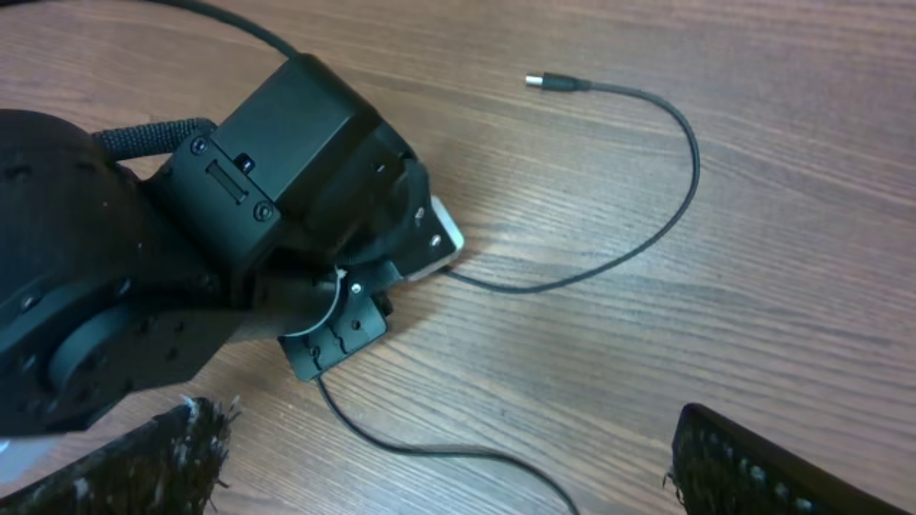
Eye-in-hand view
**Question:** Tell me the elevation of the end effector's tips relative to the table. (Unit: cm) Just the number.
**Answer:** 27.3

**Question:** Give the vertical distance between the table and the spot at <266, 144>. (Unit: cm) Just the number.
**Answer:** 22.1

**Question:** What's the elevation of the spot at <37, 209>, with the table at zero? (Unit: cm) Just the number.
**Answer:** 27.6

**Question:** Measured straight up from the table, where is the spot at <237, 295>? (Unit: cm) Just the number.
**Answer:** 21.9

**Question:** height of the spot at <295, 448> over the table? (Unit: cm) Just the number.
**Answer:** 0.0

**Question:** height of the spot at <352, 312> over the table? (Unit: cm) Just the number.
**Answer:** 10.2

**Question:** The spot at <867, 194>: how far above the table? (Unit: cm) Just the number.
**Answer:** 0.0

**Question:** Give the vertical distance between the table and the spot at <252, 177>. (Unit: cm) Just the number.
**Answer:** 22.2

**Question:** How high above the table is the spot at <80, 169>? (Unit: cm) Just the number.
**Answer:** 26.4

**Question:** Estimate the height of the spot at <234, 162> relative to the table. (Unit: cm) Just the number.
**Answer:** 22.2

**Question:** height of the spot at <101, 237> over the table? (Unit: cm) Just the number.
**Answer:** 26.7

